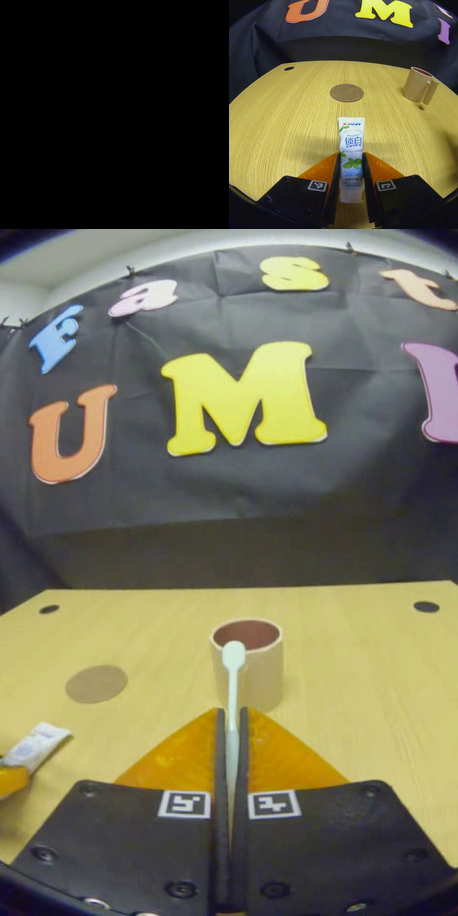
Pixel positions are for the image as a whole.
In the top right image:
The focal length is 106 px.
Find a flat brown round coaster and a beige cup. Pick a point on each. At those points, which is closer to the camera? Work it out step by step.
Flat brown round coaster: pixel (346, 93), depth ~ 29.0 cm
Beige cup: pixel (419, 85), depth ~ 24.4 cm
Compare the depths: 24.4 < 29.0
Answer: beige cup
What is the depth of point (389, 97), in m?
0.295
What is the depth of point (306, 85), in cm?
31.2
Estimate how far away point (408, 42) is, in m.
0.419
